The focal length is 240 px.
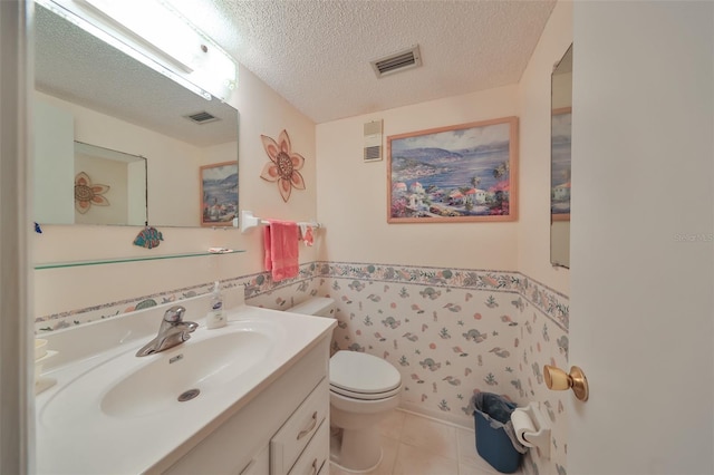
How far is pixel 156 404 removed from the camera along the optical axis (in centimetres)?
67

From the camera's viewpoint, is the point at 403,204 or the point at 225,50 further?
the point at 403,204

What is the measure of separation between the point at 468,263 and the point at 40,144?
1.72 meters

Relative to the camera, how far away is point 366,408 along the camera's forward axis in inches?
43.8

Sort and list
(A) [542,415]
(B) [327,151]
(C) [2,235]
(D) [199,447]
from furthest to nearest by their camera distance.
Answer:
(B) [327,151], (A) [542,415], (D) [199,447], (C) [2,235]

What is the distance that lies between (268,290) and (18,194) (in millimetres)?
1184

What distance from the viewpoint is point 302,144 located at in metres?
1.64

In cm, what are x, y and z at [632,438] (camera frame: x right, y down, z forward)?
(37, 27, 32)

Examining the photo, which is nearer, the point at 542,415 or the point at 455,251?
the point at 542,415

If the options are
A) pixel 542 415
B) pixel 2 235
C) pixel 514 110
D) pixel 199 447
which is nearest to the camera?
pixel 2 235

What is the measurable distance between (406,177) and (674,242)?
4.34 ft

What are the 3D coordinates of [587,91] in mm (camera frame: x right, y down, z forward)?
(429, -271, 442)

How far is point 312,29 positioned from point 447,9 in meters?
0.54

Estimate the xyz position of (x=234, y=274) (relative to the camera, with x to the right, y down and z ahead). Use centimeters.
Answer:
(-59, 18, 115)

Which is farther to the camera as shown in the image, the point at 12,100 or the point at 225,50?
the point at 225,50

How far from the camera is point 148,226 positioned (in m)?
0.84

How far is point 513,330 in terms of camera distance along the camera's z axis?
1.34m

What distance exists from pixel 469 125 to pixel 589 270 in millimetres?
1230

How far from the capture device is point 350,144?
1.68 m

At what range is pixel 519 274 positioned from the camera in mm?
1308

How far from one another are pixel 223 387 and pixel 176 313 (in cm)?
37

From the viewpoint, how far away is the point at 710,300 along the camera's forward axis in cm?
24

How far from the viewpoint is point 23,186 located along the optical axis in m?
0.22
